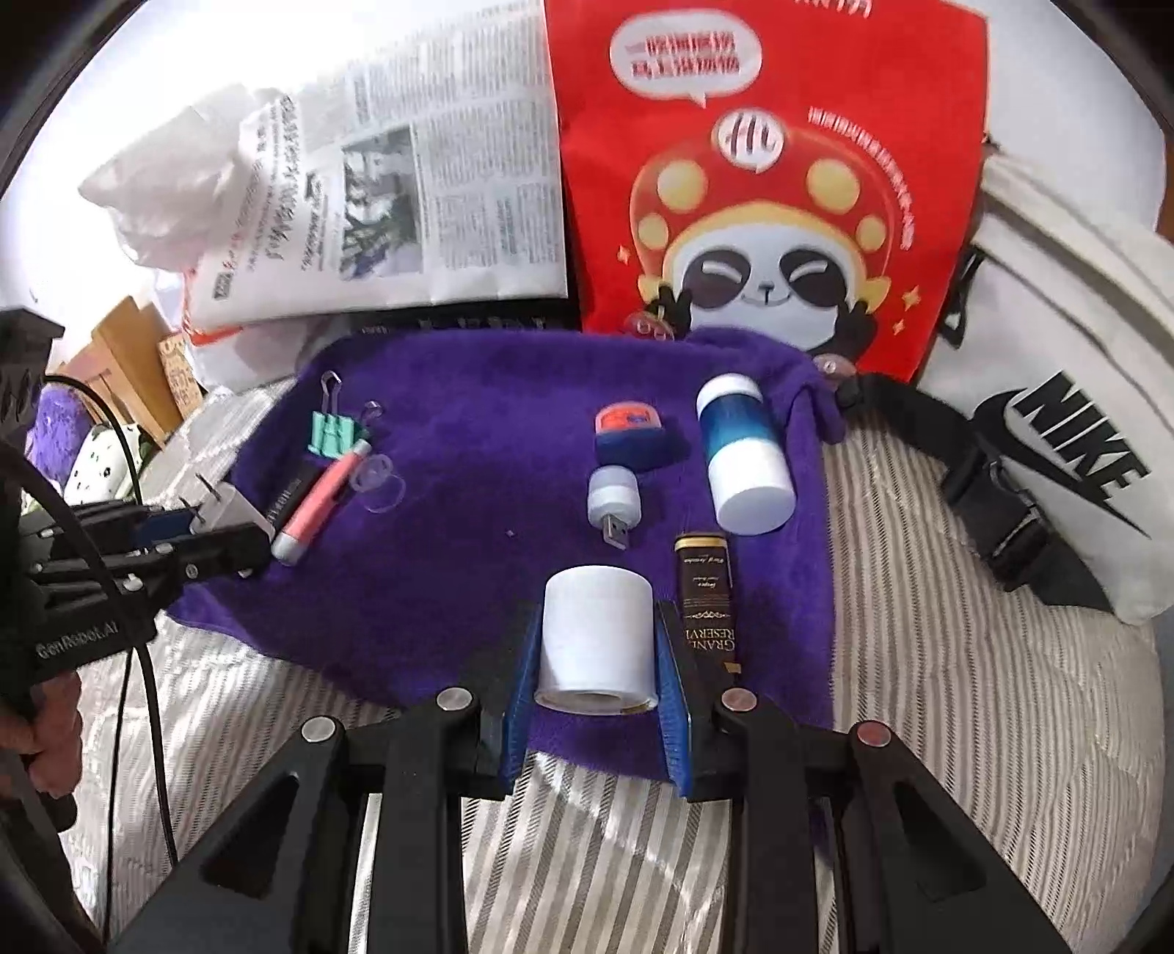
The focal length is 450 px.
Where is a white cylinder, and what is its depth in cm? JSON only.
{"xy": [596, 667], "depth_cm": 9.2}
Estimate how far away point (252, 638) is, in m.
0.174
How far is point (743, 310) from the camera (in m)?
0.233
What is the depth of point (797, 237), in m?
0.192
